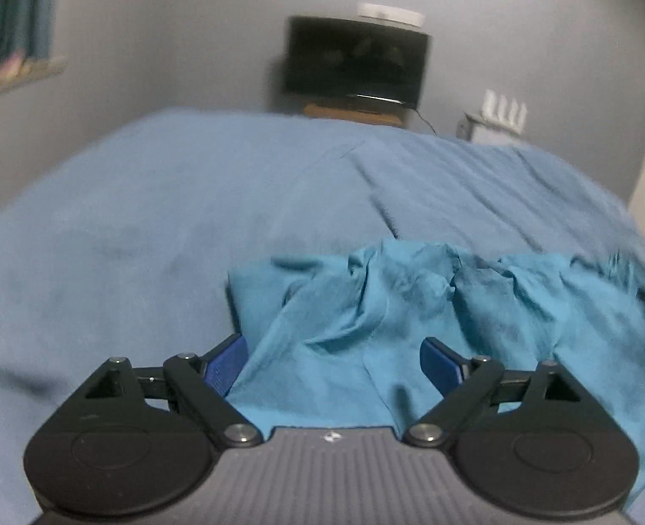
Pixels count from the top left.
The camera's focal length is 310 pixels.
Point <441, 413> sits 0.066 m from the camera.
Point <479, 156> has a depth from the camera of 0.853 m.
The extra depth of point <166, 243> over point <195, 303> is 0.070 m.
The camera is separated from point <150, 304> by 0.288 m.
